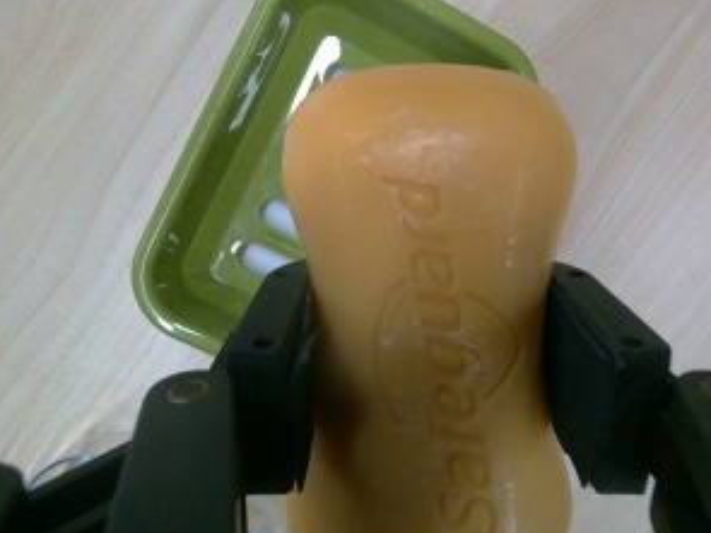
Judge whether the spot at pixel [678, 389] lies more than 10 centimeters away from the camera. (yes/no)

no

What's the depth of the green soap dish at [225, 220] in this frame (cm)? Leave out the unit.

18.2

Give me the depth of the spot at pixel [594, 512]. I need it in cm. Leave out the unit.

21.6

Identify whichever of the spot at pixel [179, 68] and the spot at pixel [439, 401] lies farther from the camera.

spot at pixel [179, 68]

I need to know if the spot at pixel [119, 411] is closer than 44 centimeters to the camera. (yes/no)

yes

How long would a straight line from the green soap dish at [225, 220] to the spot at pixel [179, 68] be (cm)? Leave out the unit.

5.7

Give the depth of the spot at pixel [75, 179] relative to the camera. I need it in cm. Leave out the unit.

18.9

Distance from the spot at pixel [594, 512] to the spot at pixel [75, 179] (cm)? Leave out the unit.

24.4

